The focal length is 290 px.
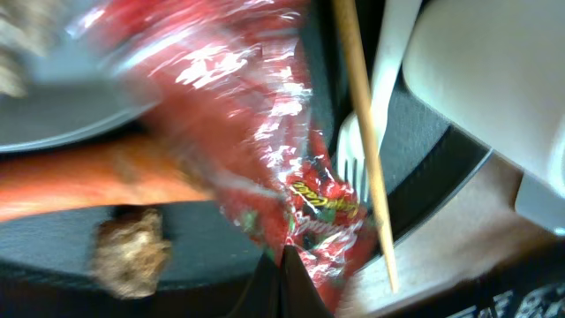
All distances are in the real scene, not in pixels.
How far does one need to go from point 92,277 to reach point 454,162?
0.226 m

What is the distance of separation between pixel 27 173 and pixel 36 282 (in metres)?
0.076

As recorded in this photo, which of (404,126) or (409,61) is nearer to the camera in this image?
(409,61)

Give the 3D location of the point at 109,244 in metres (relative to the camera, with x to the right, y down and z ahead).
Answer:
(-0.075, 0.037, 0.124)

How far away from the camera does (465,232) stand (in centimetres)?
25.0

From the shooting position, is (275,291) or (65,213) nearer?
(275,291)

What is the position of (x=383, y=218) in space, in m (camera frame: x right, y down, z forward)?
(0.060, 0.035, 0.171)

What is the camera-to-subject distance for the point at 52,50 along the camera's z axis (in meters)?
0.099

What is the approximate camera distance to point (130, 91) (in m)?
0.105

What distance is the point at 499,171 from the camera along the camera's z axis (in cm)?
22.5

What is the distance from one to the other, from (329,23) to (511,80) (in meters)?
0.073

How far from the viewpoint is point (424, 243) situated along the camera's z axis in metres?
0.238

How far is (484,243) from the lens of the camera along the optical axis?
0.268 meters

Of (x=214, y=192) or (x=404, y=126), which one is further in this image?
(x=404, y=126)

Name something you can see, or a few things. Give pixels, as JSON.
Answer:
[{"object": "crinkly red snack wrapper", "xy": [291, 177]}]

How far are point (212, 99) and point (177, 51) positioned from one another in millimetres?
20

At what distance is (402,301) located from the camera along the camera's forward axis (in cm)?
27.2

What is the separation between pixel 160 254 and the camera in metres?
0.147
